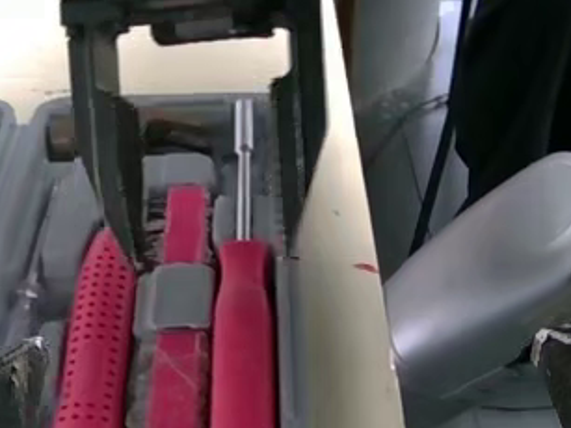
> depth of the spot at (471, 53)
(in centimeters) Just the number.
84.0
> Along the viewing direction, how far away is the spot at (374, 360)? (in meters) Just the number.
0.257
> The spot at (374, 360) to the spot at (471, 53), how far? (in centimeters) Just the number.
64.8
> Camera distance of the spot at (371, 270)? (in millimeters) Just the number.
290
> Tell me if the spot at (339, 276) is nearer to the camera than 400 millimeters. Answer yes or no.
Yes.
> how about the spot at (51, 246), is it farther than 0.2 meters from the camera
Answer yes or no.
Yes.
